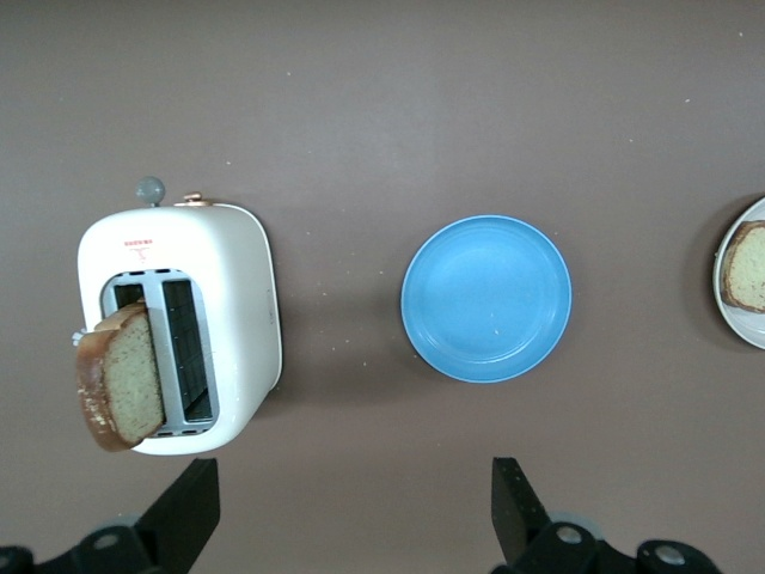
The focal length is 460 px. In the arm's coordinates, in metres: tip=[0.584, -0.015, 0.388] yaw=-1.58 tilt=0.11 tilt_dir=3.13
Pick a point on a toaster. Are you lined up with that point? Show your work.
Toaster: pixel (193, 257)
Going straight down, the gripper lands at: (378, 278)
Offset right in the image ≈ -0.151 m
Offset up in the image ≈ 0.048 m
Image right, in the arm's axes = (cos(yaw), sin(yaw)) = (cos(-1.58), sin(-1.58)) = (-0.009, -1.000)
Image up, in the arm's axes = (-sin(yaw), cos(yaw)) = (1.000, -0.009)
Move = offset right × image right + offset up × image up = -0.151 × (-0.009, -1.000) + 0.048 × (1.000, -0.009) = (0.049, 0.151) m
Goal = tip + move = (0.584, -0.015) + (0.049, 0.151) = (0.633, 0.136) m
Distance to move = √(0.049² + 0.151²) = 0.159 m
Lined up (within 0.02 m)? 0.159 ≥ 0.02, so no
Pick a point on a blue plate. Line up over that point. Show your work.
Blue plate: pixel (487, 284)
Going straight down, the gripper lands at: (378, 278)
Offset right in the image ≈ 0.129 m
Offset up in the image ≈ -0.009 m
Image right, in the arm's axes = (cos(yaw), sin(yaw)) = (cos(-1.58), sin(-1.58)) = (-0.009, -1.000)
Image up, in the arm's axes = (-sin(yaw), cos(yaw)) = (1.000, -0.009)
Move = offset right × image right + offset up × image up = 0.129 × (-0.009, -1.000) + (-0.009) × (1.000, -0.009) = (-0.010, -0.129) m
Goal = tip + move = (0.584, -0.015) + (-0.010, -0.129) = (0.574, -0.144) m
Distance to move = √((-0.010)² + (-0.129)²) = 0.129 m
Lined up before the move (within 0.02 m)? 0.129 ≥ 0.02, so no
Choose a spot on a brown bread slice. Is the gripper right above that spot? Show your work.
Brown bread slice: pixel (117, 379)
Going straight down, the gripper lands at: (378, 278)
Offset right in the image ≈ -0.194 m
Offset up in the image ≈ -0.037 m
Image right, in the arm's axes = (cos(yaw), sin(yaw)) = (cos(-1.58), sin(-1.58)) = (-0.009, -1.000)
Image up, in the arm's axes = (-sin(yaw), cos(yaw)) = (1.000, -0.009)
Move = offset right × image right + offset up × image up = -0.194 × (-0.009, -1.000) + (-0.037) × (1.000, -0.009) = (-0.035, 0.194) m
Goal = tip + move = (0.584, -0.015) + (-0.035, 0.194) = (0.549, 0.179) m
Distance to move = √((-0.035)² + 0.194²) = 0.197 m
Lined up (within 0.02 m)? 0.197 ≥ 0.02, so no
